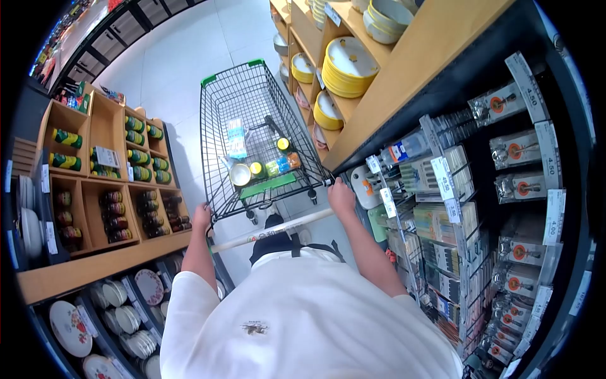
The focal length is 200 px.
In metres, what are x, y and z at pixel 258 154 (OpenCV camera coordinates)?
(-0.276, -0.224, 1.125)

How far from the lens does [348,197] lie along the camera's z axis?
595mm

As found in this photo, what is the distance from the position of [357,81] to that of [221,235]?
1.434 m

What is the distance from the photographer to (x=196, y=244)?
46.7 cm

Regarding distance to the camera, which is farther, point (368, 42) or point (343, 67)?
point (343, 67)

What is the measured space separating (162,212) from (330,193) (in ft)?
4.039

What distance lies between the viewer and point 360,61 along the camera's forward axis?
58.2 cm

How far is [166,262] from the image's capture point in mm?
809

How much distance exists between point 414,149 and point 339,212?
0.294 meters

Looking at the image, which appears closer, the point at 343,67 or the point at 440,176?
the point at 440,176

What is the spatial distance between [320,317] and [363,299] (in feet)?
0.361

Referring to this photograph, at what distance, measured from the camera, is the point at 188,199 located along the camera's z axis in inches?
57.98

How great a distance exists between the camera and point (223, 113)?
41.97 inches

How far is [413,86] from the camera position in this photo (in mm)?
246

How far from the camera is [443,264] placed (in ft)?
1.741

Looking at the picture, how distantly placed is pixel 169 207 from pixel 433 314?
2.084 m

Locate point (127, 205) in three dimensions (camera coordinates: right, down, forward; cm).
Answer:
(-101.9, 7.5, 77.1)

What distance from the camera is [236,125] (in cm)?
106.3

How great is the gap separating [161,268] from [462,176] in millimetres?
1322

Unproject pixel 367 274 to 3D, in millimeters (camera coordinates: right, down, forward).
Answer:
(148, 192, 417)
